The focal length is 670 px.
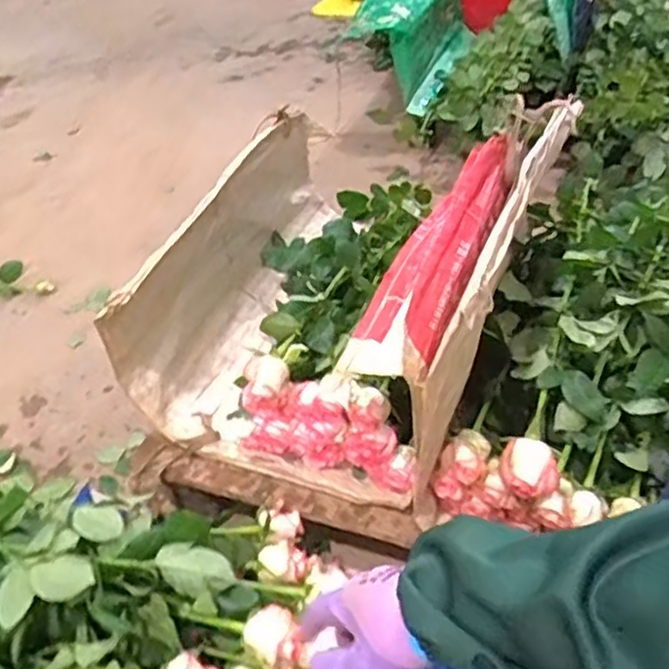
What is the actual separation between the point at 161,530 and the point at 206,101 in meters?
1.77

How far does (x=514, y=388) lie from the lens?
78.8cm

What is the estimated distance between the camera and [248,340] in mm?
1031

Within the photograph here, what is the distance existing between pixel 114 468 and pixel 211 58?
1.79 m

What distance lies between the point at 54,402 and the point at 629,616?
100.0 cm

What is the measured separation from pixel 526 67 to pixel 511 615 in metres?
1.34

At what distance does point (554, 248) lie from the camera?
3.321 ft

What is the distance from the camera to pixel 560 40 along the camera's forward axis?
1.50m

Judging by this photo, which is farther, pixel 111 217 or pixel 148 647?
pixel 111 217

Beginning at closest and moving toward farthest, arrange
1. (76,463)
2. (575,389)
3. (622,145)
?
(575,389)
(76,463)
(622,145)

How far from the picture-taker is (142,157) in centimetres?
179.0

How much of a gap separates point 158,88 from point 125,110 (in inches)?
6.78

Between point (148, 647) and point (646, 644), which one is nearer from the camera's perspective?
point (646, 644)

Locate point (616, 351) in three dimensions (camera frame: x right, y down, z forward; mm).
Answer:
(354, 21, 842)

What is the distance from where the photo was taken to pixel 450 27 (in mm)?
1915

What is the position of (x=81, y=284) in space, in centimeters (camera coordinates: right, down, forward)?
(-52.2, -10.4, 138.1)

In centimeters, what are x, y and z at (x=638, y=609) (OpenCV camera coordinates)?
(15.4, 14.0, 34.0)

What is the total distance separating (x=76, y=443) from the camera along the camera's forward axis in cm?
106.1

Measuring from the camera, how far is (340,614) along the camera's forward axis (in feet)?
1.57

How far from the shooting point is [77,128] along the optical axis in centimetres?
203.7

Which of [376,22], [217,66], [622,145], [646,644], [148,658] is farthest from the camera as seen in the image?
[217,66]

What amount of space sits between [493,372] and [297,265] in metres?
0.35

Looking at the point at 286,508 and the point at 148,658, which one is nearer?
the point at 148,658
